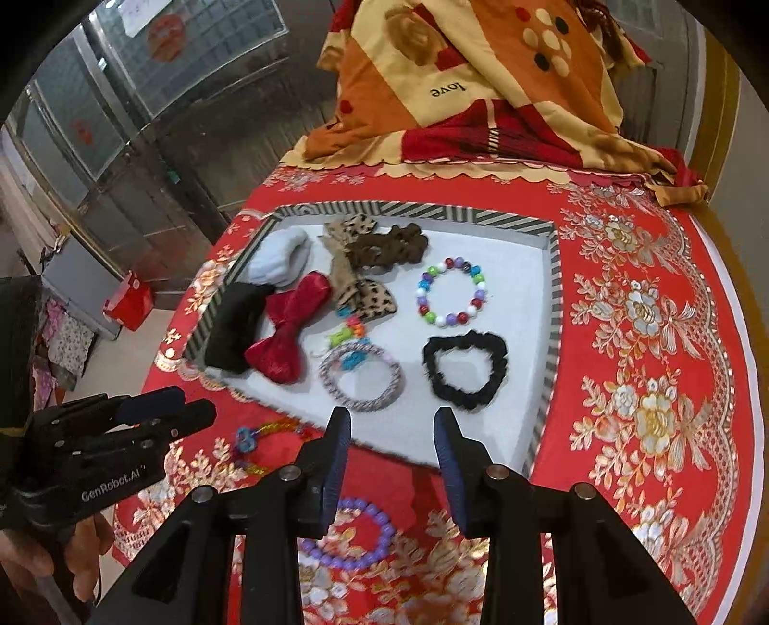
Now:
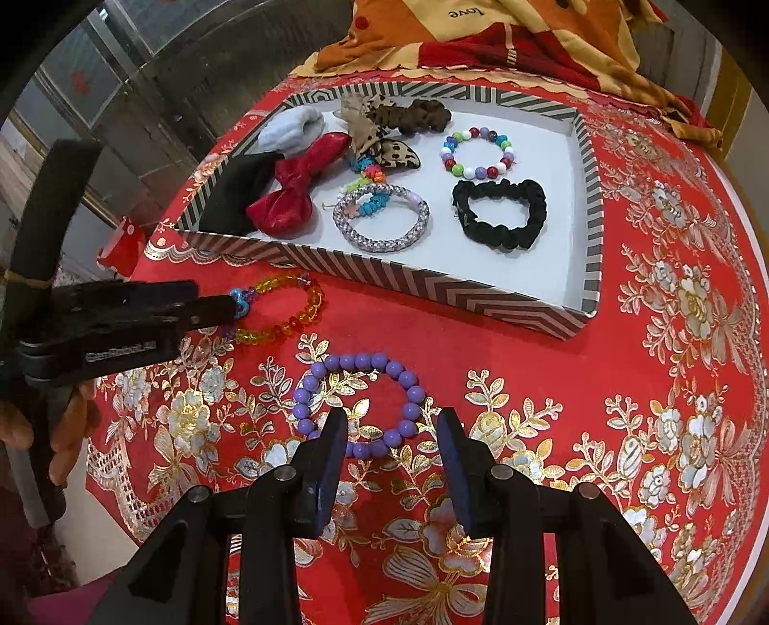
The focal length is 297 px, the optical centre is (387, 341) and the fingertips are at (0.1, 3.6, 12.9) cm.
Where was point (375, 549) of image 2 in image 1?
out of view
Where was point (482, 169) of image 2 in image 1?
[452, 316]
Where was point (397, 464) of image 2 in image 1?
[375, 573]
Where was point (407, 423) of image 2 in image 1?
[382, 548]
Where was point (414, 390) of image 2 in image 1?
[387, 526]
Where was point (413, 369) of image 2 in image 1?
[386, 511]
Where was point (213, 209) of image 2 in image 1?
[215, 344]
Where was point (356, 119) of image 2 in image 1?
[337, 257]
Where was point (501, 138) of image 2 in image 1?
[474, 270]
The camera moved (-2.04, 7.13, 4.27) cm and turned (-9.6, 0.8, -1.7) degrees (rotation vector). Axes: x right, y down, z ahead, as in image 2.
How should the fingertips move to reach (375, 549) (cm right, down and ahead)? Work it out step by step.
Same point in image 1: out of view, so can't triangulate
Depth ≈ 13.2 cm
Right of the camera ≈ -0.7 cm
Down from the camera ≈ 11.3 cm
From the fingertips = (right, down, depth) - fingertips = (-0.7, 11.3, 13.2) - (0.1, 3.6, 12.9) = (-0.8, 7.7, 0.3) cm
Is that point where the fingertips would close? no
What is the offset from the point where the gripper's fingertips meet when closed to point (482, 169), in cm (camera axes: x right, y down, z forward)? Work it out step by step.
Same point in image 1: (452, 316)
Lens distortion: too large to triangulate
Depth ≈ 18.6 cm
Right of the camera ≈ 7.0 cm
Down from the camera ≈ -12.8 cm
From the fingertips = (right, down, depth) - fingertips = (7.0, -12.8, 18.6) - (0.1, 3.6, 12.9) = (6.9, -16.4, 5.7) cm
Is that point where the fingertips would close? no
